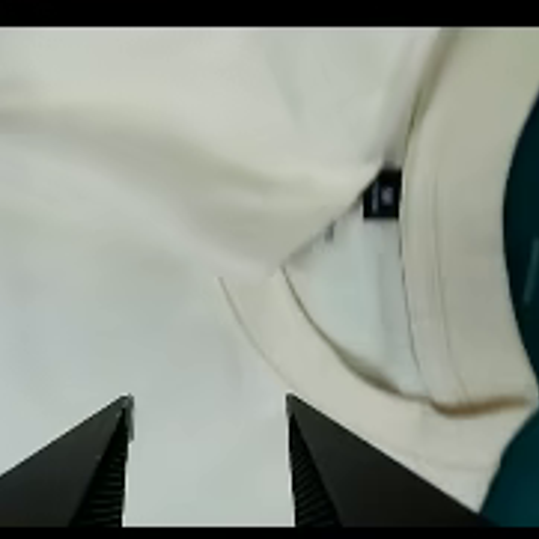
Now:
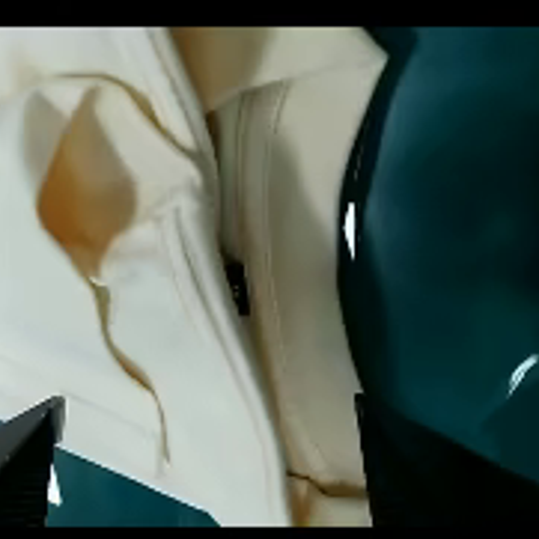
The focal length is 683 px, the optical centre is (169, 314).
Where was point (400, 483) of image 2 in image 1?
on the gripper
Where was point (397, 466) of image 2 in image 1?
on the gripper
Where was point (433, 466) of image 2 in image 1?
on the gripper
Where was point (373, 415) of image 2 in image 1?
on the gripper
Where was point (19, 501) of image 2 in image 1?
on the gripper
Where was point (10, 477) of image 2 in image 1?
on the gripper
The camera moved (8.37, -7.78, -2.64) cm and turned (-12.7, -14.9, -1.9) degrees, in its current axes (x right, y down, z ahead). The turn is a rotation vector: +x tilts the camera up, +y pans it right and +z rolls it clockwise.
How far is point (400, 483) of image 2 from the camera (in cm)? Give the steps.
Same point in image 1: it moves with the camera, so can't triangulate
Depth ≈ 13.9 cm
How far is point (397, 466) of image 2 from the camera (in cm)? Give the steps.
Same point in image 1: it moves with the camera, so can't triangulate
Depth ≈ 14.0 cm
